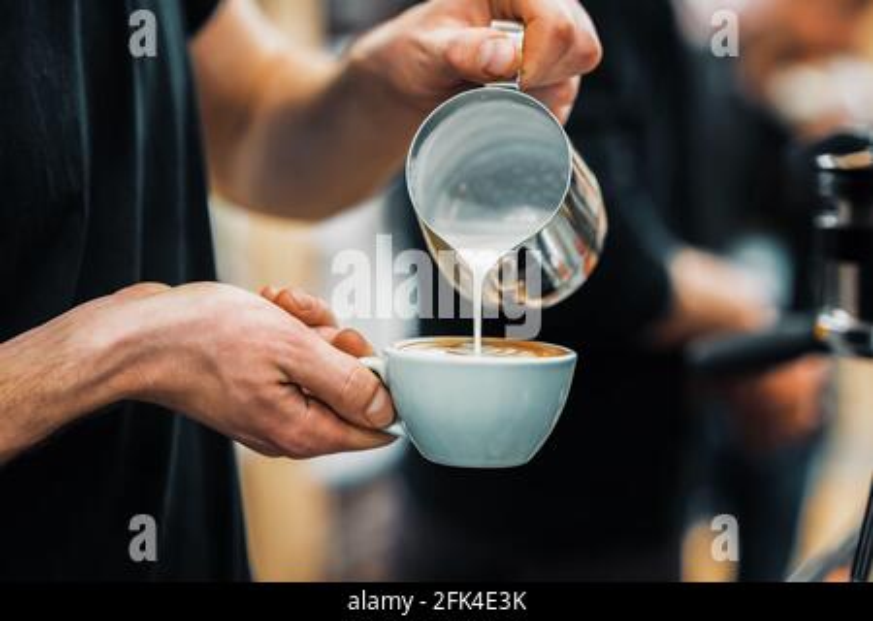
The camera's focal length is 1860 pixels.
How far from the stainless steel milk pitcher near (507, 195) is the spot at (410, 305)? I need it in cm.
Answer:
approx. 26.4 cm
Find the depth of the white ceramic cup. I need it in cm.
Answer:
approx. 90.9 cm
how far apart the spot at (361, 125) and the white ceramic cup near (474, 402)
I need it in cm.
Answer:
approx. 34.8 cm
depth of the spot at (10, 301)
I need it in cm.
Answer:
approx. 101.1 cm
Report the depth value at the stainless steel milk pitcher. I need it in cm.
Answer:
approx. 99.2 cm
